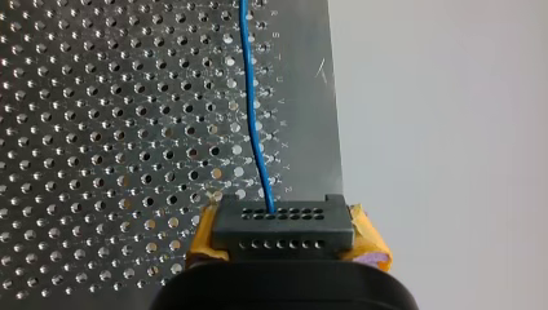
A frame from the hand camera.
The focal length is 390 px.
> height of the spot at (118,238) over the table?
~0.015 metres.
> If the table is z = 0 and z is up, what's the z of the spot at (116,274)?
~0.018 metres.
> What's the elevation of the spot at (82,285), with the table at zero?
~0.018 metres.
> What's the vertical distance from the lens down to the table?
~0.358 metres.
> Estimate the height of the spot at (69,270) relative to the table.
~0.016 metres.
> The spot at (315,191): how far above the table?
~0.017 metres.
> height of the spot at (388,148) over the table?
~0.000 metres.
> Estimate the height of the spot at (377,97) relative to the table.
~0.000 metres.
